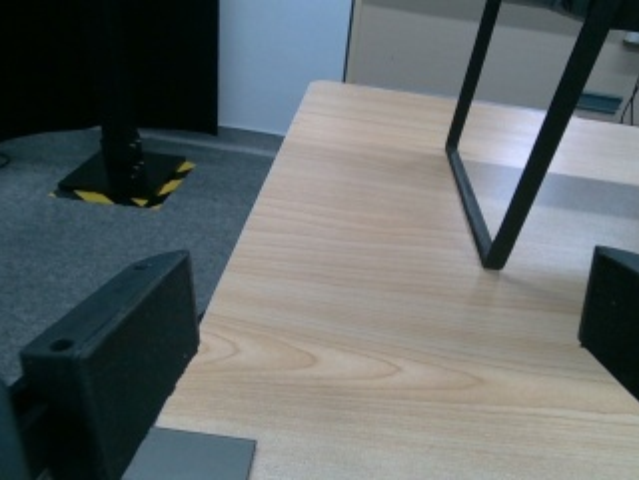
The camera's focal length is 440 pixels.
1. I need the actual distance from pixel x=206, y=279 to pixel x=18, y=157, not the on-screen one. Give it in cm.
107.6 cm
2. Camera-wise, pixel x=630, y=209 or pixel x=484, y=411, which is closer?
pixel x=484, y=411
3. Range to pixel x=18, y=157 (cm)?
176.1 cm
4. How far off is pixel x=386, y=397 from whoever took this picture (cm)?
20.4 cm
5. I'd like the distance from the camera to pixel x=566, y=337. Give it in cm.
24.9 cm
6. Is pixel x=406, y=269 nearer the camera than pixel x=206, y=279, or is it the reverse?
pixel x=406, y=269
